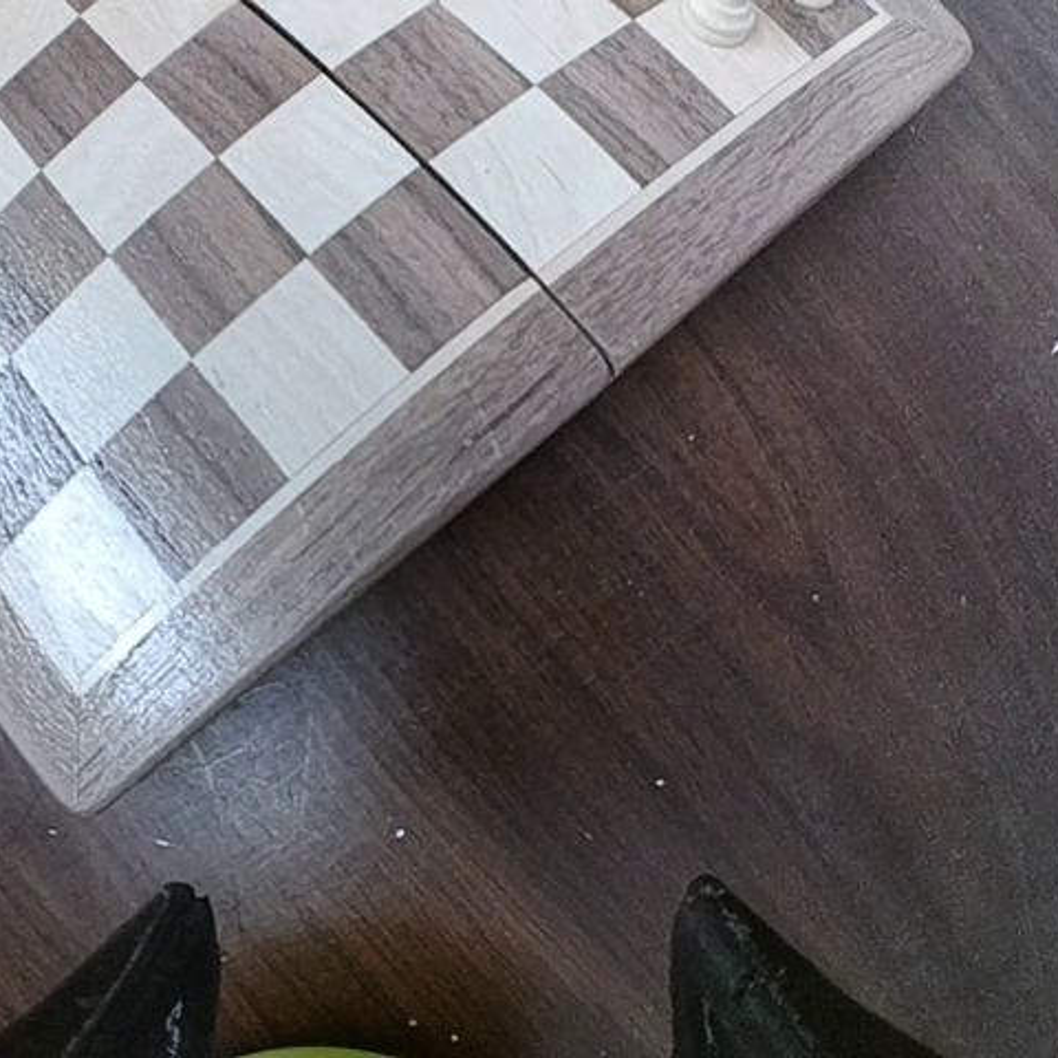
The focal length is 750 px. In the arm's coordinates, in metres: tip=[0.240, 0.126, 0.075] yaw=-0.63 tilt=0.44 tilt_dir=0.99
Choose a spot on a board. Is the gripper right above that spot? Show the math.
Board: at (208, 292)
Going straight down, the gripper lands at: (446, 778)
Offset right in the picture: about -0.043 m
Offset up in the picture: about 0.102 m
Picture right, in the arm's axes = (cos(yaw), sin(yaw)) = (cos(-0.63), sin(-0.63)) = (0.808, -0.589)
Picture up, in the arm's axes = (-sin(yaw), cos(yaw)) = (0.589, 0.808)
Move = offset right * picture right + offset up * picture up = -0.043 * (0.808, -0.589) + 0.102 * (0.589, 0.808) = (0.025, 0.108) m
New position = tip + move = (0.240, 0.126) + (0.025, 0.108) = (0.265, 0.234) m
Distance to move = sqrt(0.025^2 + 0.108^2) = 0.111 m
Lined up (within 0.02 m)? 0.111 >= 0.02, so no
